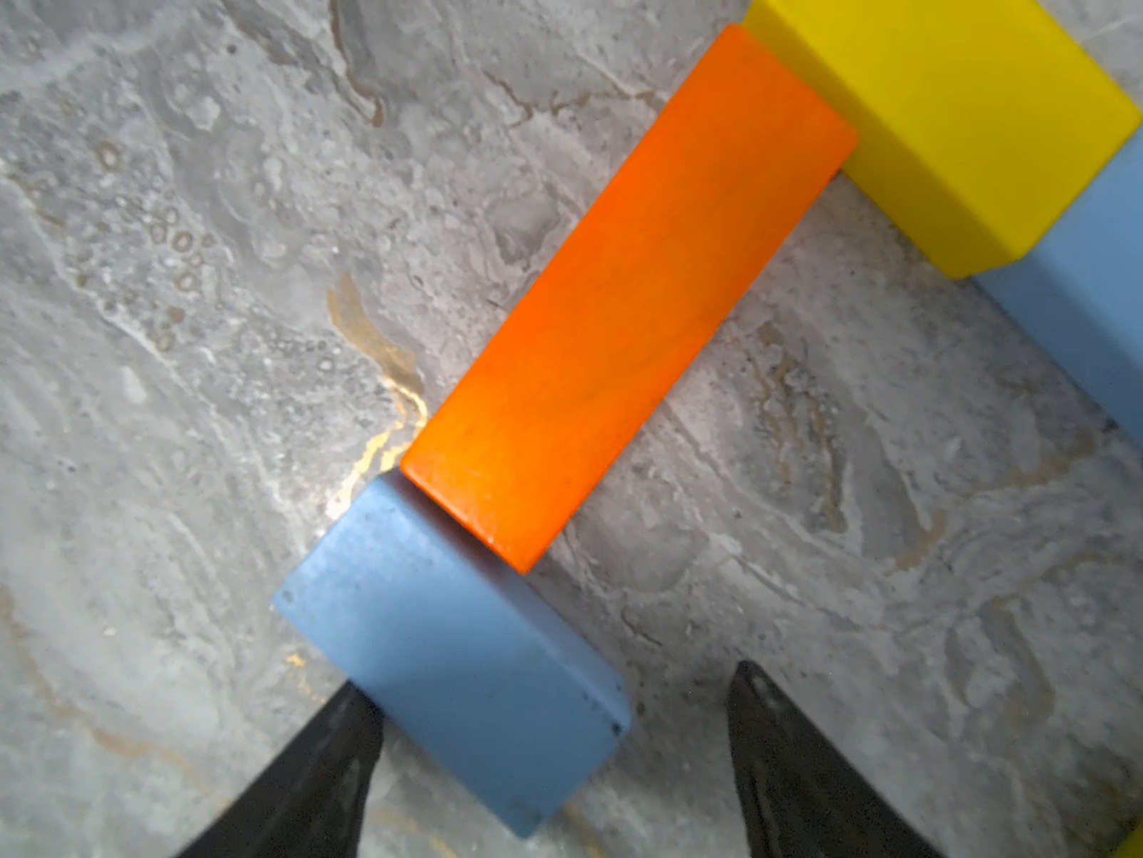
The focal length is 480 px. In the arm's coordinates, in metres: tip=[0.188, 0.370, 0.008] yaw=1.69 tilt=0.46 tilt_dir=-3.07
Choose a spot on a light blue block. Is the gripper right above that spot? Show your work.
Light blue block: pixel (461, 653)
Spot straight below the gripper: (566, 695)
Error right in the picture ≈ -0.019 m
Error up in the picture ≈ 0.013 m
Picture right, in the arm's axes = (cos(yaw), sin(yaw)) = (cos(1.69), sin(1.69)) = (-0.119, 0.993)
Picture up, in the arm's axes = (-sin(yaw), cos(yaw)) = (-0.993, -0.119)
Move = error right · picture right + error up · picture up = -0.019 · (-0.119, 0.993) + 0.013 · (-0.993, -0.119) = (-0.011, -0.020) m
Target = tip + move = (0.188, 0.370) + (-0.011, -0.020) = (0.177, 0.350) m
Length of the move = √((-0.011)² + (-0.020)²) = 0.023 m
Lined up (within 0.02 m)? 0.023 ≥ 0.02, so no
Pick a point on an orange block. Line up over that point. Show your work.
Orange block: pixel (624, 297)
Spot straight below the gripper: (566, 695)
Error right in the picture ≈ 0.008 m
Error up in the picture ≈ 0.070 m
Picture right, in the arm's axes = (cos(yaw), sin(yaw)) = (cos(1.69), sin(1.69)) = (-0.119, 0.993)
Picture up, in the arm's axes = (-sin(yaw), cos(yaw)) = (-0.993, -0.119)
Move = error right · picture right + error up · picture up = 0.008 · (-0.119, 0.993) + 0.070 · (-0.993, -0.119) = (-0.070, 0.000) m
Target = tip + move = (0.188, 0.370) + (-0.070, 0.000) = (0.118, 0.370) m
Length of the move = √((-0.070)² + 0.000²) = 0.070 m
Lined up already (within 0.02 m)? 0.070 ≥ 0.02, so no
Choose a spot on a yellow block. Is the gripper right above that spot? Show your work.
Yellow block: pixel (958, 126)
Spot straight below the gripper: (566, 695)
Error right in the picture ≈ 0.062 m
Error up in the picture ≈ 0.096 m
Picture right, in the arm's axes = (cos(yaw), sin(yaw)) = (cos(1.69), sin(1.69)) = (-0.119, 0.993)
Picture up, in the arm's axes = (-sin(yaw), cos(yaw)) = (-0.993, -0.119)
Move = error right · picture right + error up · picture up = 0.062 · (-0.119, 0.993) + 0.096 · (-0.993, -0.119) = (-0.103, 0.050) m
Target = tip + move = (0.188, 0.370) + (-0.103, 0.050) = (0.085, 0.420) m
Length of the move = √((-0.103)² + 0.050²) = 0.114 m
Lined up (within 0.02 m)? 0.114 ≥ 0.02, so no
